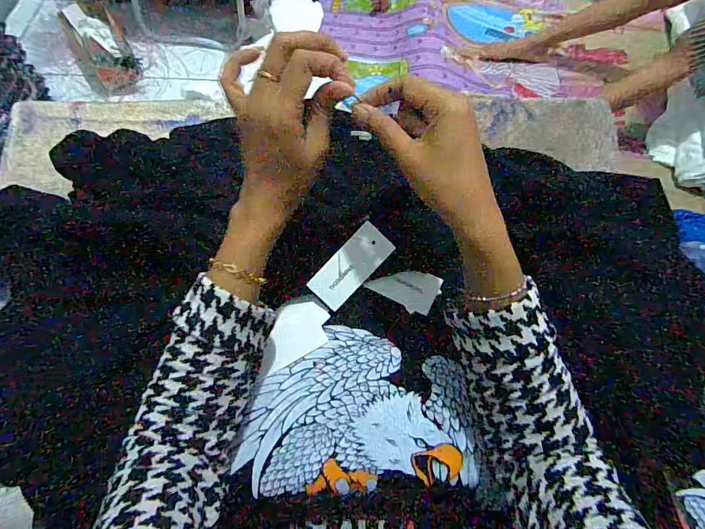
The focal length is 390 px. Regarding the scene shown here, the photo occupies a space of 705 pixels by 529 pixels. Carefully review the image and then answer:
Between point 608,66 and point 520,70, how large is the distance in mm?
222

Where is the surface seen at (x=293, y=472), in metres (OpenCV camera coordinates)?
(-0.055, 0.194, 0.364)

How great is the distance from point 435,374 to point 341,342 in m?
0.097

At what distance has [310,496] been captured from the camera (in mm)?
361

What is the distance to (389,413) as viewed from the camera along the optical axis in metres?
0.379

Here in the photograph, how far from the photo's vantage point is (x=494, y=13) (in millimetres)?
1099

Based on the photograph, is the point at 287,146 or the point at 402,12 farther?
the point at 402,12

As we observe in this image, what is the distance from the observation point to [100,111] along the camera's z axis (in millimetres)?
470

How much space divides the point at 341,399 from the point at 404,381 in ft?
0.212

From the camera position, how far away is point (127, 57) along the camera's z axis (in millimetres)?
1002

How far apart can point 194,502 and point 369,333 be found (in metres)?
0.202

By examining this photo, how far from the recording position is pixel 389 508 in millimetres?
362

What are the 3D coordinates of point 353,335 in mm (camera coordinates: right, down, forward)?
(1, 72, 395)

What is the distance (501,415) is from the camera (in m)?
0.318

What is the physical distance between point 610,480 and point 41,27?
57.83 inches

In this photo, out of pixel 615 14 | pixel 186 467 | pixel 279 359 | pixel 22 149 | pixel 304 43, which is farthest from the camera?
pixel 615 14

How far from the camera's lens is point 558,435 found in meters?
0.295

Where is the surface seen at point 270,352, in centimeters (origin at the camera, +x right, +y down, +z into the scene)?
(-8.3, 8.9, 39.4)

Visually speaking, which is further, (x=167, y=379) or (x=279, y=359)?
(x=279, y=359)

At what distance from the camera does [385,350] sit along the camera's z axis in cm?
39.4

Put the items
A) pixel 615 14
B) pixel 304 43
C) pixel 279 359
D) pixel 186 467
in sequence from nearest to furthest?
pixel 304 43
pixel 186 467
pixel 279 359
pixel 615 14

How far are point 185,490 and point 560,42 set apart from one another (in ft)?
4.213

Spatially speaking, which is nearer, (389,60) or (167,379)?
(167,379)
